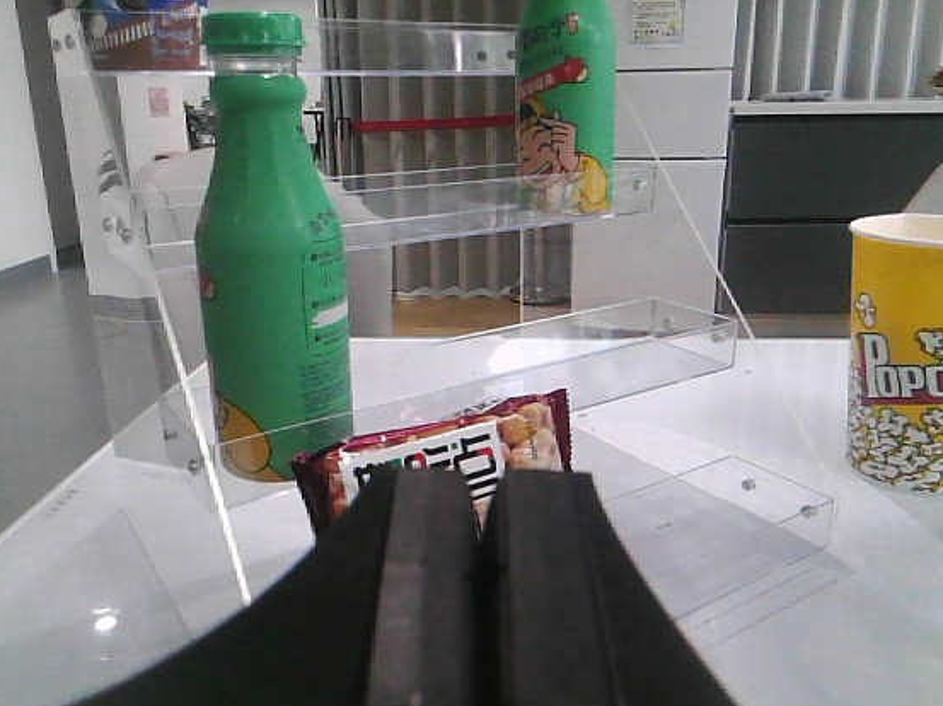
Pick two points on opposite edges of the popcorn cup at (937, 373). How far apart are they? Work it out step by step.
True span ≈ 19.6 cm
Opposite edges: (936, 493), (939, 215)
Span in pixels = √((939 − 936)² + (493 − 215)²) = 278 px
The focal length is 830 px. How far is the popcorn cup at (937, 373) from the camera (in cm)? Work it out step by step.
Distance from the camera = focal length × true span / span in pixels = 830 × 19.6 / 278 = 58.5 cm
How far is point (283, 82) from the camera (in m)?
0.350
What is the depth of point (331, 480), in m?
0.349
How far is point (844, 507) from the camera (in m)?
0.562
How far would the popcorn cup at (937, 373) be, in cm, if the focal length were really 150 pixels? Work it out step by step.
Distance from the camera = focal length × true span / span in pixels = 150 × 19.6 / 278 = 10.6 cm
